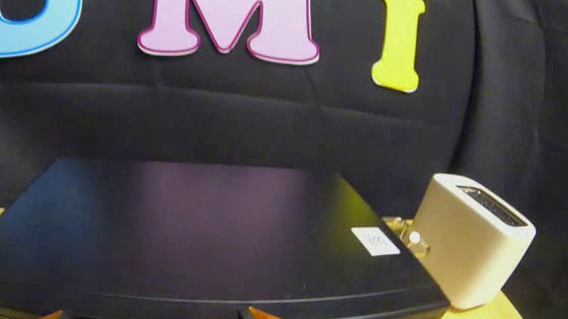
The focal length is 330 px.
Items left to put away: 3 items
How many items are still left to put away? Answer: There are 3 items left to put away.
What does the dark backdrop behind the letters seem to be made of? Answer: It looks like black fabric, with visible creases and folds.
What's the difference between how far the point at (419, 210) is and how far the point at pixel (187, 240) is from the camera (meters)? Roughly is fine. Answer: 0.38 m
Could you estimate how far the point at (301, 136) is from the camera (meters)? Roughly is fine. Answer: 0.73 m
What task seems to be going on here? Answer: Unclear from this view
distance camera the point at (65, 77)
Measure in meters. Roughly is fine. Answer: 0.52 m
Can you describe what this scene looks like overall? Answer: A dark, glossy, flat-topped object with a small white label sits in front of a black fabric backdrop. Large colorful letters, including a pink M and a yellow I, are up on the backdrop. To the right is a tilted, cream-colored boxy object with a dark slot-like opening at its top.
